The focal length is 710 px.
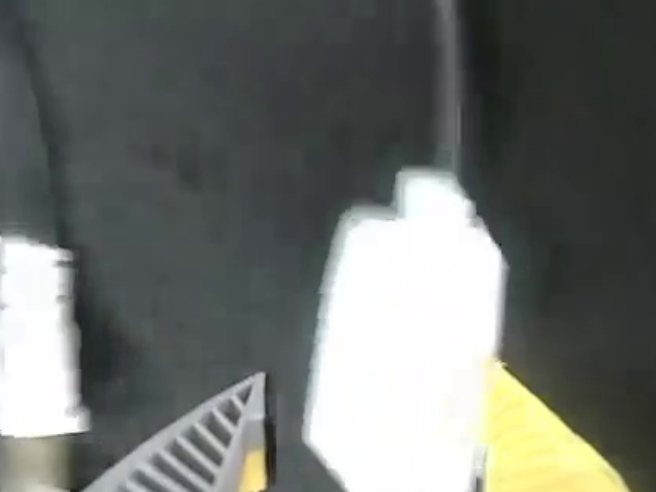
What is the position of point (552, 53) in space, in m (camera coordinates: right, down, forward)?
(0.039, -0.034, 0.129)

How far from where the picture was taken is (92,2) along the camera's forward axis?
0.441 ft

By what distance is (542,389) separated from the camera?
0.138 meters

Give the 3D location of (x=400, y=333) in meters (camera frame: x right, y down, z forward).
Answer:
(0.011, 0.014, 0.111)

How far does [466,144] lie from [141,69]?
6.2 cm

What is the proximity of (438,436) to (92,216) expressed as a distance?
79 mm

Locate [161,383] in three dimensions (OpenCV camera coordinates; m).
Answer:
(-0.034, 0.028, 0.144)

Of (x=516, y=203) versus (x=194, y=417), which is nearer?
(x=194, y=417)

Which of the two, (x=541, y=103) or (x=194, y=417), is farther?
(x=541, y=103)

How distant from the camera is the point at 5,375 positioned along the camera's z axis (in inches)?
5.60

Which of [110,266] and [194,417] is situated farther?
[110,266]

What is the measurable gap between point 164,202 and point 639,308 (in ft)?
0.302

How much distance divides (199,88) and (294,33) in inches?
0.80

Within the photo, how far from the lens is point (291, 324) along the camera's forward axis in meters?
0.139

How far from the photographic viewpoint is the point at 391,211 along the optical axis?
0.443 feet

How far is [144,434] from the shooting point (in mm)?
146

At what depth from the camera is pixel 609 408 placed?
13.7cm

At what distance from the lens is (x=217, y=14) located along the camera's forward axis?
133 millimetres

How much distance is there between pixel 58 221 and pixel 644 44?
11.3cm

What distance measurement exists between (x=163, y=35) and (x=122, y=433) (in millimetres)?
80

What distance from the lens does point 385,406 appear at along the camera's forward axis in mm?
112
